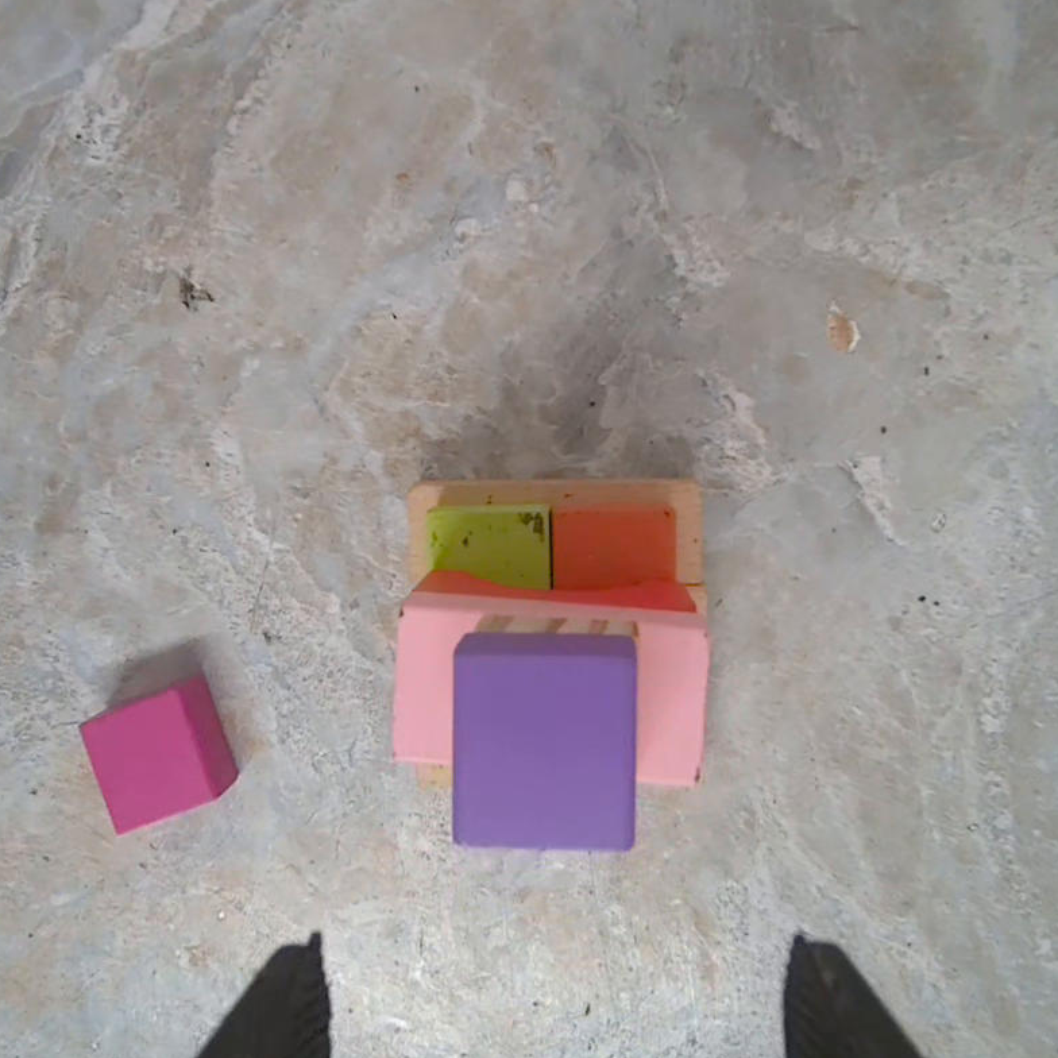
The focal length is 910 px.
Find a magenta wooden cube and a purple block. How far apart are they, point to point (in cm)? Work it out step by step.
Magenta wooden cube: at (162, 763), depth ≈ 24.1 cm
Purple block: at (540, 690), depth ≈ 14.4 cm
Offset across the image ≈ 10.8 cm
Depth offset = 24.1 − 14.4 = 9.7 cm
Straight-line distance = √(offset across the image² + depth offset²) = √(10.8² + 9.7²) = 14.5 cm
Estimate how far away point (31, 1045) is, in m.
0.263
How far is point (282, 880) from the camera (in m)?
0.257
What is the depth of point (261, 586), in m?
0.253
